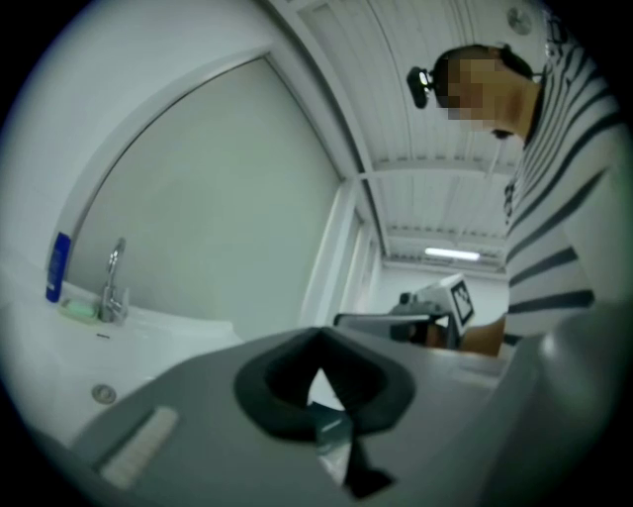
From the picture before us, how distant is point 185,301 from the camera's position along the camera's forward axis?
540mm

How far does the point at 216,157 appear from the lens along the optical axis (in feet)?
1.91

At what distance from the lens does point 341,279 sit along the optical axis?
2.09 meters

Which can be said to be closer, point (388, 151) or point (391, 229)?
point (388, 151)

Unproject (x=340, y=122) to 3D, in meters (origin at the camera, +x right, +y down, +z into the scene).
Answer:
(0.249, -1.394, 1.256)

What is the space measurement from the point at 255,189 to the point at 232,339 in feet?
2.63

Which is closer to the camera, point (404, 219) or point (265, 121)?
point (265, 121)

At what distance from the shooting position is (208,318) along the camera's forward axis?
24.95 inches

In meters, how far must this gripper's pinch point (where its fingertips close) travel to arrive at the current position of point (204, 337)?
0.65

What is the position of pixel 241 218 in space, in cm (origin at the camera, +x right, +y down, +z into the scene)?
(-41.8, -20.3, 76.7)

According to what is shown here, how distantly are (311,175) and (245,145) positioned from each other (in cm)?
66.0

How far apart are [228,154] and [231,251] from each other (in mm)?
518

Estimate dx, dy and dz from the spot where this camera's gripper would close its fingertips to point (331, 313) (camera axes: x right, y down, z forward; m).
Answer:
(0.192, 0.741, 1.824)

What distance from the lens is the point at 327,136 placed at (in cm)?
128.2

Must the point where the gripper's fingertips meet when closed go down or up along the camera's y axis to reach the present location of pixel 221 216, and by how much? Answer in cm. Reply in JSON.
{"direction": "up", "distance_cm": 24.7}

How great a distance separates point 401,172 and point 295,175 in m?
1.32

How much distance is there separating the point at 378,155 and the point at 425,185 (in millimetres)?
806

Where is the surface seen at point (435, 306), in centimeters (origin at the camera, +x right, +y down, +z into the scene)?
(14.7, 6.4, 15.1)

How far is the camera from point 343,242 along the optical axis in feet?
5.12

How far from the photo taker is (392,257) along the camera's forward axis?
155.80 inches

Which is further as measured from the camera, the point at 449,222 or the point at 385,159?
the point at 449,222

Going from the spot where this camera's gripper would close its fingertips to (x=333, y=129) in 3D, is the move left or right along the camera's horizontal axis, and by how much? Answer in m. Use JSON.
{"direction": "right", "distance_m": 0.155}

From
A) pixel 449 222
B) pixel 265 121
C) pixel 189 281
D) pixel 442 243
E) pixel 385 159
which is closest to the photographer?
pixel 189 281

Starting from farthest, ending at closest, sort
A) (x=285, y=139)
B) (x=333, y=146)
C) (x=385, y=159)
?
(x=385, y=159)
(x=333, y=146)
(x=285, y=139)

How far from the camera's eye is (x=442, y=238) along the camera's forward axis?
7.815 feet

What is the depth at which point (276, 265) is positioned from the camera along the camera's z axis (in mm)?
1033

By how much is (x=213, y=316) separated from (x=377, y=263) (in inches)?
130.60
